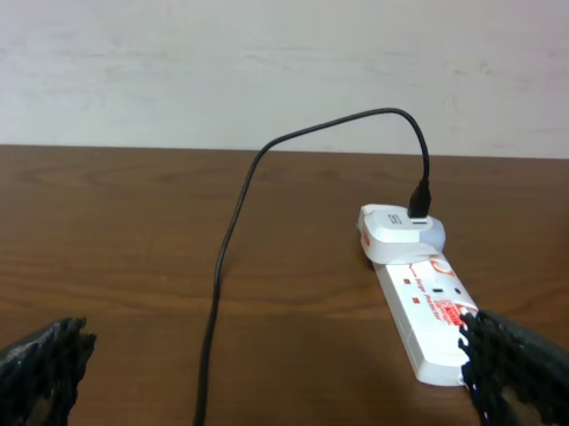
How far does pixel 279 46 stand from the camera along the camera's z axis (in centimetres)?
53.7

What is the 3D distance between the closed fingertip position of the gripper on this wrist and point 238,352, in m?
0.205

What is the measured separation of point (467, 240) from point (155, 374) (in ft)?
1.100

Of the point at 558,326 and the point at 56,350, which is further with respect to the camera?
the point at 558,326

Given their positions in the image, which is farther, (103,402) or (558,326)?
(558,326)

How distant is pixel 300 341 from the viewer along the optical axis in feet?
0.973

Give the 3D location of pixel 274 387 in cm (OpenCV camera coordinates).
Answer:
(-0.7, 12.0, 26.3)

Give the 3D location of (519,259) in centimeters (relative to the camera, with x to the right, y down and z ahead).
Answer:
(23.5, 4.7, 39.4)

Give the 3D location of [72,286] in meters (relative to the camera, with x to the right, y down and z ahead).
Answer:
(-0.190, 0.067, 0.335)

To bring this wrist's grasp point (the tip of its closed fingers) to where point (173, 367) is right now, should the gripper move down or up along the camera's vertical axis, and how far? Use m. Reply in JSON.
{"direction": "down", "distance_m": 0.076}

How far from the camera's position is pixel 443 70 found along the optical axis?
565 mm

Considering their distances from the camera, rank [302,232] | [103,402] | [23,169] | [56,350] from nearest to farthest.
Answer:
1. [56,350]
2. [103,402]
3. [302,232]
4. [23,169]

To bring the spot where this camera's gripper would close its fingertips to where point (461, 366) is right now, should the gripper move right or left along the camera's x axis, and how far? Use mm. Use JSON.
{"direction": "right", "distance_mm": 47}

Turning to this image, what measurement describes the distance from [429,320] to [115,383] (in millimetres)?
230

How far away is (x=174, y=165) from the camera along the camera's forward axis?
0.553 m

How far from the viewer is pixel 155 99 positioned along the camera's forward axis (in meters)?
0.566

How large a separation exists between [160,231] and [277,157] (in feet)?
0.772

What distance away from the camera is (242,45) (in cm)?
53.3

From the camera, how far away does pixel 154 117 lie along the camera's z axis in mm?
580

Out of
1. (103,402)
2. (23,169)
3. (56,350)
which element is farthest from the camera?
(23,169)

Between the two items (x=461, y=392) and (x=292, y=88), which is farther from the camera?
(x=292, y=88)

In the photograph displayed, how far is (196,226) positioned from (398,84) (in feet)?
1.206

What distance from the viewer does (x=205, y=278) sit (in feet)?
1.153

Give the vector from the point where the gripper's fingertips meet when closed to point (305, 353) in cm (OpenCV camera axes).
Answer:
(2.0, 7.0, 19.3)

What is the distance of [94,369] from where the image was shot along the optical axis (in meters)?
0.266

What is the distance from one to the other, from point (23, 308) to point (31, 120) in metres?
0.387

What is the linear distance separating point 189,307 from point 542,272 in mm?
333
